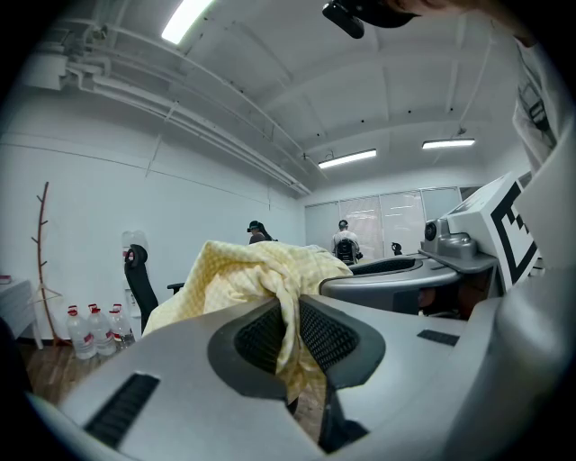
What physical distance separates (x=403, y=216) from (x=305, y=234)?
2.659 metres

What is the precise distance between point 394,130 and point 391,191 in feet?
4.671

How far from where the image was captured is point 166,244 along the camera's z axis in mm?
1370

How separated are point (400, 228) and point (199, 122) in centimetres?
425.4

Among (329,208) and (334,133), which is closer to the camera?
(334,133)

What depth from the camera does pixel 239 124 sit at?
2.159 m

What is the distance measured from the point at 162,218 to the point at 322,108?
3189 millimetres

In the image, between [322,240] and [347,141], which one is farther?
[322,240]

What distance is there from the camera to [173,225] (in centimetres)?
146.5

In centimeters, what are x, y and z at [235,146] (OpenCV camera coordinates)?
(-83.6, -131.0, 183.3)

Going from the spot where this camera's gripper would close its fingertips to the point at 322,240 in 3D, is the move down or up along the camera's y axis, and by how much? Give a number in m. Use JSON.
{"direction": "down", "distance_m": 0.239}

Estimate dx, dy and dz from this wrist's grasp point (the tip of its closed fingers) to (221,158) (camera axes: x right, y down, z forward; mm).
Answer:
(-1213, -1354, 2011)

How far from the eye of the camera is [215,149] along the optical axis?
2.007m

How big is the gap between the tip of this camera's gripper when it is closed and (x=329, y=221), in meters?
3.729

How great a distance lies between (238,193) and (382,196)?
3.308 m

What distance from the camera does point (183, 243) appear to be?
5.137 ft

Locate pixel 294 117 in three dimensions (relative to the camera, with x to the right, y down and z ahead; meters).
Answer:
(0.112, -2.288, 2.281)

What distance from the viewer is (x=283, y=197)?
3.595m

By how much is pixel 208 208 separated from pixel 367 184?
360.3 cm

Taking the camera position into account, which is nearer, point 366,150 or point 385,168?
point 366,150

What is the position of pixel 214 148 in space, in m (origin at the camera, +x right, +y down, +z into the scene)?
(-1.303, -1.443, 1.989)

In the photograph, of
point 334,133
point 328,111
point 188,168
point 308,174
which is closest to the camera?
point 188,168

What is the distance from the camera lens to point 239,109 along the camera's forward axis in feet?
6.185

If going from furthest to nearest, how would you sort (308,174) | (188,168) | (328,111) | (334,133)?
(308,174)
(334,133)
(328,111)
(188,168)

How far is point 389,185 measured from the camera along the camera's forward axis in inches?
112.06

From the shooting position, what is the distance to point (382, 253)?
2.904 meters

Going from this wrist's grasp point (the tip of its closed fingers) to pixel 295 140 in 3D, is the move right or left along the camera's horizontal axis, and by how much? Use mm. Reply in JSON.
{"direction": "right", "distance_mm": 147}
